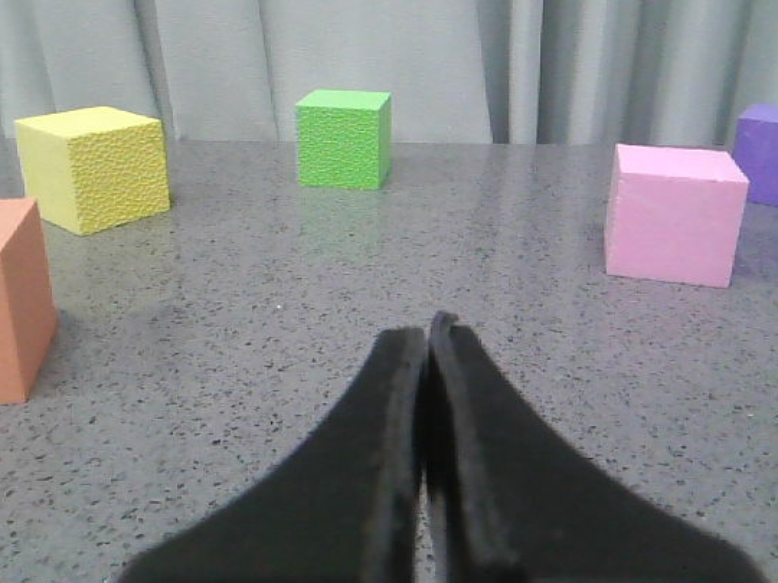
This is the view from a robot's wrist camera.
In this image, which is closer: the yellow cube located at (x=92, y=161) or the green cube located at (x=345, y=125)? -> the yellow cube
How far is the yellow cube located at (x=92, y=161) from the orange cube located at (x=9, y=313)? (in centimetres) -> ~17.6 centimeters
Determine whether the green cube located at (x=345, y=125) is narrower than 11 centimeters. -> yes
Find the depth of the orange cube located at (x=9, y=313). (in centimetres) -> ~25.3 centimeters
